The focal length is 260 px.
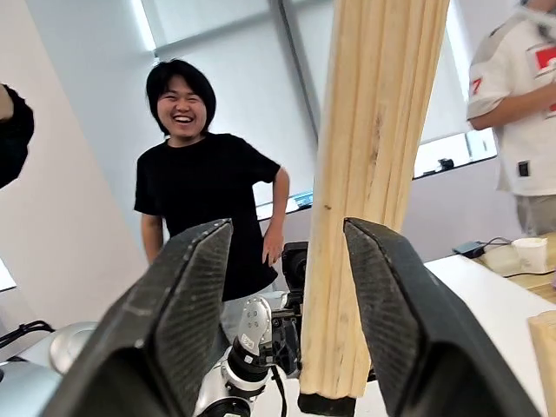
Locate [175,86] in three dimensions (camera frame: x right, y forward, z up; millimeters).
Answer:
(-379, 912, 444)

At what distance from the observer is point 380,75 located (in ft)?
0.380

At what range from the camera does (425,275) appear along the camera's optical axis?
0.062 m

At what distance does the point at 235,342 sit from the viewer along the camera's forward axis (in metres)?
0.362

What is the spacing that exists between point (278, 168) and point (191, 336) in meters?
1.007

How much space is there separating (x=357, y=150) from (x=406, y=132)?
0.024 metres

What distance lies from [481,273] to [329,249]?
93.0 cm

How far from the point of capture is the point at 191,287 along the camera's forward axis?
0.213ft

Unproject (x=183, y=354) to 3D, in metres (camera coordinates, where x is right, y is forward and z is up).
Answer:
(-0.024, 0.063, -0.033)

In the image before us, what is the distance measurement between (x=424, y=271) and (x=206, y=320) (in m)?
0.059

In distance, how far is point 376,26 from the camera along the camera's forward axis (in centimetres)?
11.1

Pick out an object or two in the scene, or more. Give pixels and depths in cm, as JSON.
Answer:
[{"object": "leg", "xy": [370, 175], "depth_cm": 12.6}]

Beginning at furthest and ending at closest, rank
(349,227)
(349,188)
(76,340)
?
(76,340) > (349,188) > (349,227)

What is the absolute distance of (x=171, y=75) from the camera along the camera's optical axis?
91.0cm

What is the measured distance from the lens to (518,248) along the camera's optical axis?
0.756 m

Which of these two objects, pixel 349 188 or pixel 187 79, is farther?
pixel 187 79

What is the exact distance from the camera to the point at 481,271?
2.769ft

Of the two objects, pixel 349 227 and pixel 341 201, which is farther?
pixel 341 201
